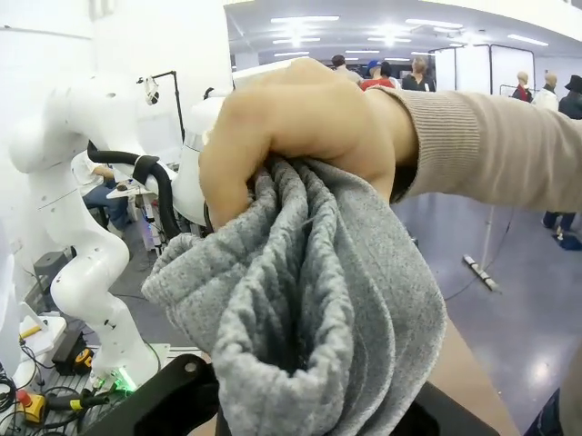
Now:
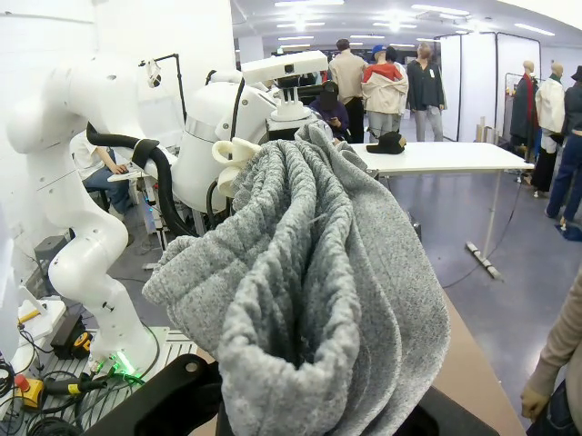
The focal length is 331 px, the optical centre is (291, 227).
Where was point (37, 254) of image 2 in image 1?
[36, 270]
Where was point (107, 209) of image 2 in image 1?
[106, 225]
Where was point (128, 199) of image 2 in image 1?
[127, 215]
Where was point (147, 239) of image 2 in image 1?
[146, 255]
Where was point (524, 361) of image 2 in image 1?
[524, 372]
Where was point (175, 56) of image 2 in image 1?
[173, 73]
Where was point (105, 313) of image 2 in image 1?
[107, 331]
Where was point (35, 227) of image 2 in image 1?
[33, 243]
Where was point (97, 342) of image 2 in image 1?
[99, 359]
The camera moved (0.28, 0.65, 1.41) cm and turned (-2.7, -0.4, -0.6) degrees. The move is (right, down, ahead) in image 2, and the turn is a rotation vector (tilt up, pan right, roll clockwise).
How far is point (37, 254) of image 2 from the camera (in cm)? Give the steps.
In image 1: (36, 270)
Lens distortion: too large to triangulate
Estimated depth ≈ 207.6 cm
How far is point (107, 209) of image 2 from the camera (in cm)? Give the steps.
In image 1: (106, 225)
Lens distortion: too large to triangulate
Estimated depth ≈ 276.4 cm
